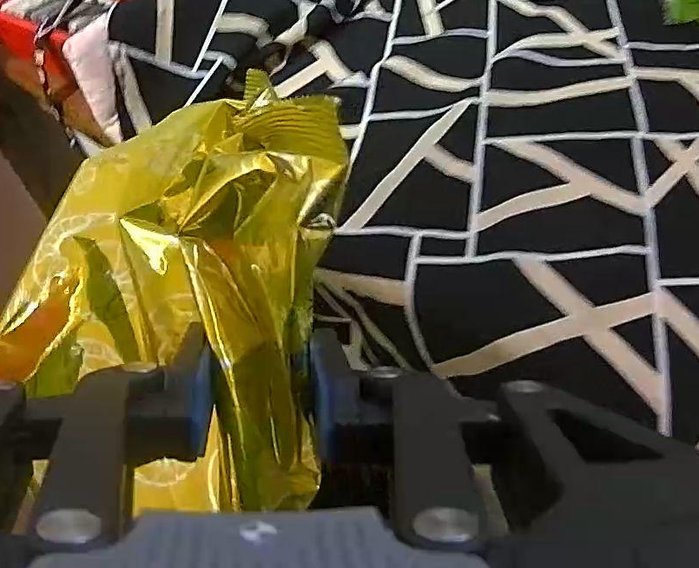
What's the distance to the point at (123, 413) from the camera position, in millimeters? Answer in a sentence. The point at (123, 413) appears at a camera distance of 81 mm.
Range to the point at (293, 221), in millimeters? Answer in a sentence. The camera sees the point at (293, 221) at a depth of 145 mm.
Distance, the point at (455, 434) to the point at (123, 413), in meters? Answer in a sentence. The real-world distance between the point at (455, 434) and the point at (123, 413) is approximately 0.043 m.
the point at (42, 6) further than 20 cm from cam Yes.
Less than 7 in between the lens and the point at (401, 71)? No.
